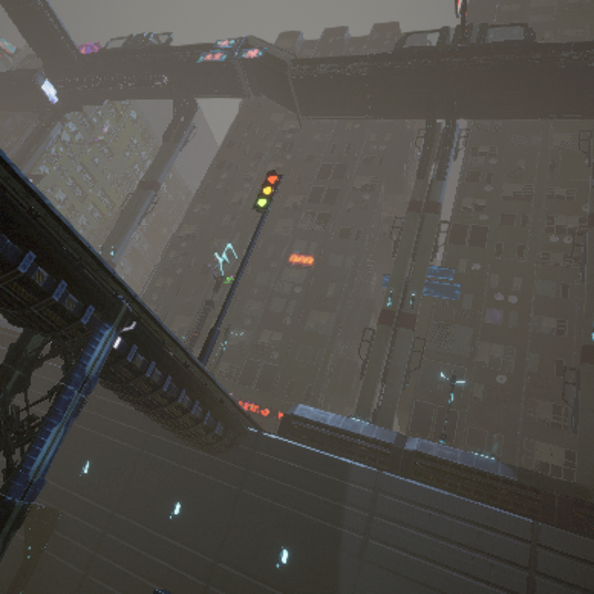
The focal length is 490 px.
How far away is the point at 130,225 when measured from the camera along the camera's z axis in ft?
135

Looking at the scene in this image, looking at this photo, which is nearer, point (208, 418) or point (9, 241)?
point (9, 241)

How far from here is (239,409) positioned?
23211 millimetres

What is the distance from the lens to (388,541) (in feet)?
71.7

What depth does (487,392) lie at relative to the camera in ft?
114

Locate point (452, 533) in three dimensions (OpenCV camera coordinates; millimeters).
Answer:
(6075, 9430, 21578)

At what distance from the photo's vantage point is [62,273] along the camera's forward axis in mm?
12246

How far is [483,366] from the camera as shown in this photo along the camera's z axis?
36.2 meters

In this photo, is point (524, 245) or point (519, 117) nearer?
point (519, 117)

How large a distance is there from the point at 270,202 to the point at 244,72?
26.6 meters

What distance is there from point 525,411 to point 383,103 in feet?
77.7

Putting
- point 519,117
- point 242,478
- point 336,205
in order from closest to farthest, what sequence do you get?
point 242,478
point 519,117
point 336,205

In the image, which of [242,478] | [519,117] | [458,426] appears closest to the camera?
[242,478]

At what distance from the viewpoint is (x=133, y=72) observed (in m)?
45.8

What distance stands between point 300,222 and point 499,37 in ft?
93.9

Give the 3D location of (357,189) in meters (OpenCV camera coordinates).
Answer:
(5.50, -10.44, 47.03)

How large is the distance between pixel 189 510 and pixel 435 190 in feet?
86.0

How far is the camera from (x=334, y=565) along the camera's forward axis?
72.0ft

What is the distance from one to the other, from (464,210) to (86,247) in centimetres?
3450

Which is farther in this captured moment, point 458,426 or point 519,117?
point 519,117

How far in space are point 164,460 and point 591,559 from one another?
1839 cm

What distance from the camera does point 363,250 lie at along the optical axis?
4402 cm

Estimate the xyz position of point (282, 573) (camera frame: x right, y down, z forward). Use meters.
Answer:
(-0.80, 11.79, 22.18)
